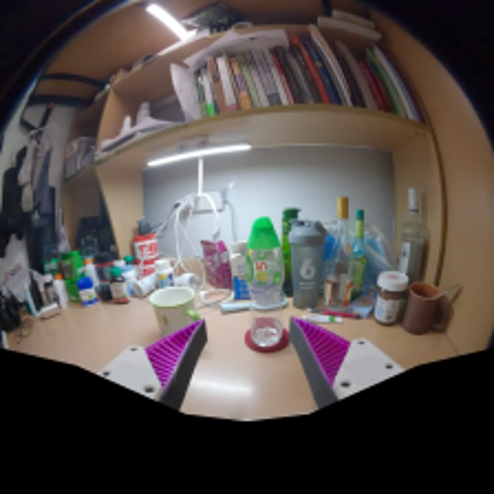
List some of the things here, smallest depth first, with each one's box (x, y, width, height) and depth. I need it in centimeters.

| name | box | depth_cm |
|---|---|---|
| white mug | [148, 287, 53, 48] | 31.4 |
| red coaster | [245, 329, 44, 24] | 33.1 |
| gray shaker bottle | [289, 218, 37, 91] | 41.6 |
| pink package | [201, 240, 31, 49] | 57.8 |
| red and white container | [135, 234, 24, 46] | 64.2 |

